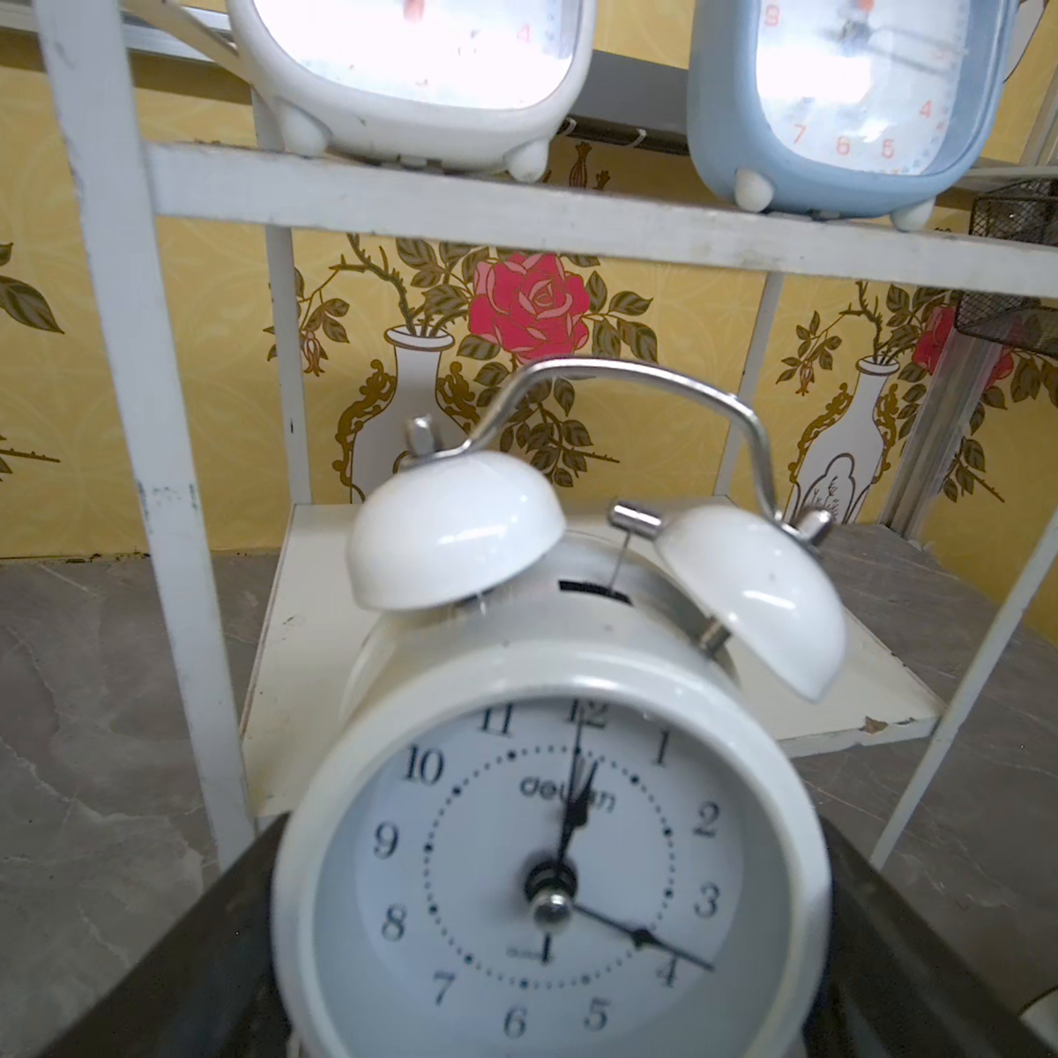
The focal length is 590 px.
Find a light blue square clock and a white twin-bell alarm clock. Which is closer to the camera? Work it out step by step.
Light blue square clock: pixel (843, 97), depth ≈ 18.1 cm
White twin-bell alarm clock: pixel (555, 861), depth ≈ 8.1 cm
Comparison: 8.1 < 18.1
Answer: white twin-bell alarm clock
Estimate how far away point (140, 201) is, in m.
0.11
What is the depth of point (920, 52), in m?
0.18
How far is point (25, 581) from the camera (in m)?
0.52
